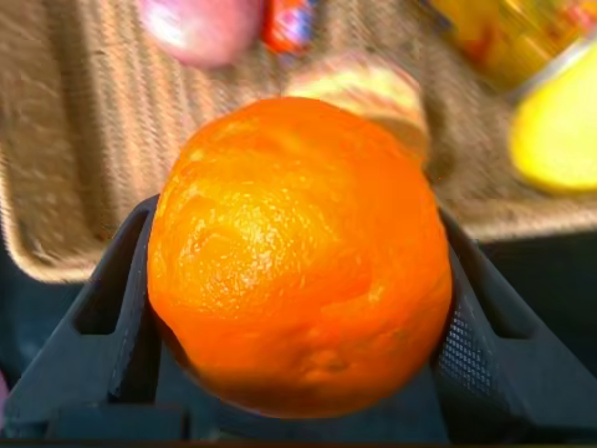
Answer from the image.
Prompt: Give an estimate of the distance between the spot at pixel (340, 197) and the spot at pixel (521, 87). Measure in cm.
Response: About 16.2 cm

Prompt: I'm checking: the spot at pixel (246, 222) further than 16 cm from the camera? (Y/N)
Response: N

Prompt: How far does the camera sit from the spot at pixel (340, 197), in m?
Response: About 0.073 m

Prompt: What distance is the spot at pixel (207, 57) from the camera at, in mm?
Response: About 220 mm

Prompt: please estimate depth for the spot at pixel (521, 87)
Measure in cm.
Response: About 19.3 cm

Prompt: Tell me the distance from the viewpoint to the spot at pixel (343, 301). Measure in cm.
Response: About 7.2 cm

